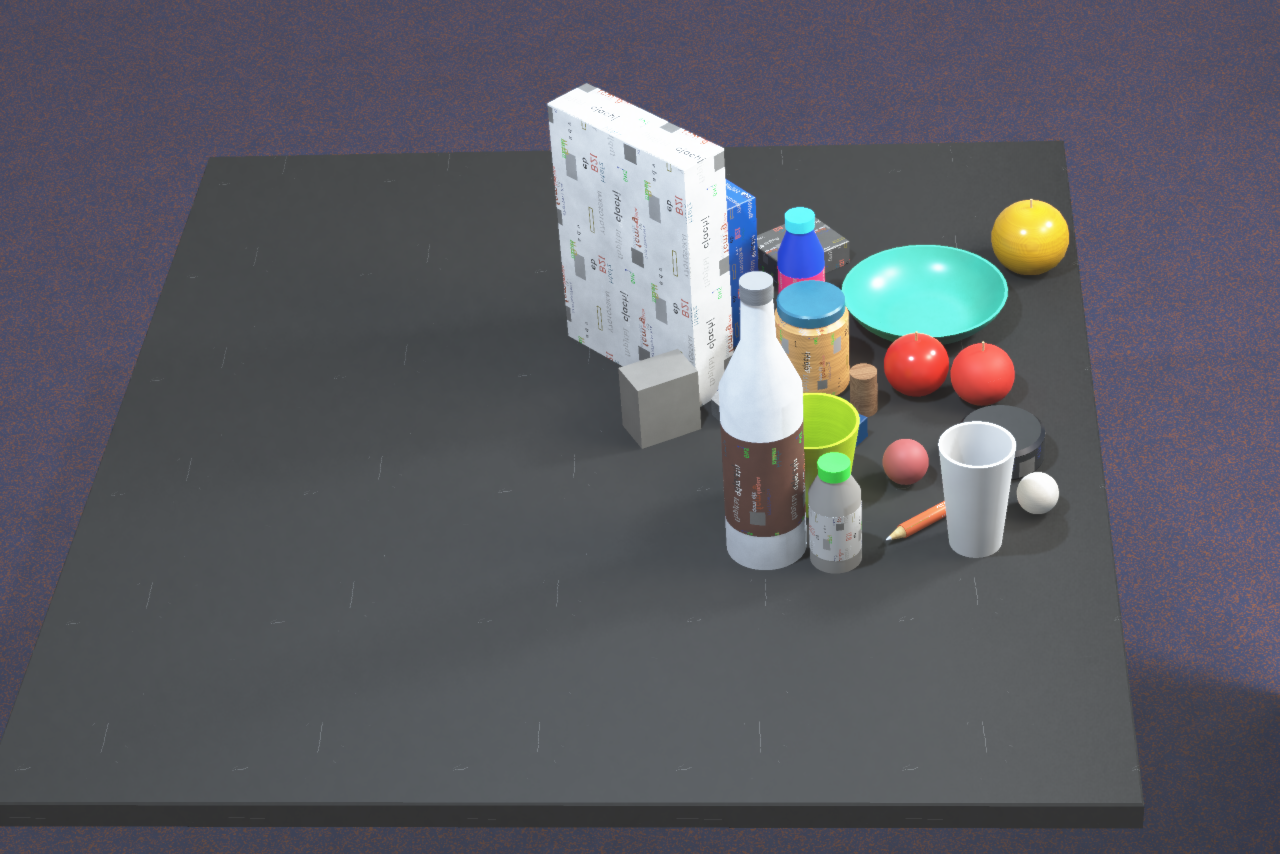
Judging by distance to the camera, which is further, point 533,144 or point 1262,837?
point 533,144

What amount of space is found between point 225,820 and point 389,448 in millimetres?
509

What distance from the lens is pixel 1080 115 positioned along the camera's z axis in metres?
4.891

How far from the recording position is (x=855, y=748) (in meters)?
2.362

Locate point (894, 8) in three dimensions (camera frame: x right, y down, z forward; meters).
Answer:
(0.489, -0.805, 5.251)

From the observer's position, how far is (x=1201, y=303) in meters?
4.400

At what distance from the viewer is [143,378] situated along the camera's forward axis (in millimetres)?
2871

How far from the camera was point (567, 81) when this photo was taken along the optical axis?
200.76 inches

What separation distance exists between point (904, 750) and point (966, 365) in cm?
50.4

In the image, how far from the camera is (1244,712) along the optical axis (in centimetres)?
363.5

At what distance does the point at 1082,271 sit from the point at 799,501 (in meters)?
2.070

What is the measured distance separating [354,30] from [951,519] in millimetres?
3017

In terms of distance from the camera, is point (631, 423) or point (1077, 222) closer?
point (631, 423)

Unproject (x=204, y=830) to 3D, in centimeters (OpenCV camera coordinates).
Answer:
(-57.0, 52.8, 357.3)

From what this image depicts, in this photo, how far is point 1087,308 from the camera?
4408 mm

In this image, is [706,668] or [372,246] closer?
[706,668]

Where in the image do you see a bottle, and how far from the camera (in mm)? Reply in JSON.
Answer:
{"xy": [762, 439], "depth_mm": 2468}

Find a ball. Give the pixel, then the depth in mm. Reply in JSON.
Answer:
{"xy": [905, 461], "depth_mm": 2622}

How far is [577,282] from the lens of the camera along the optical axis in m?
2.827
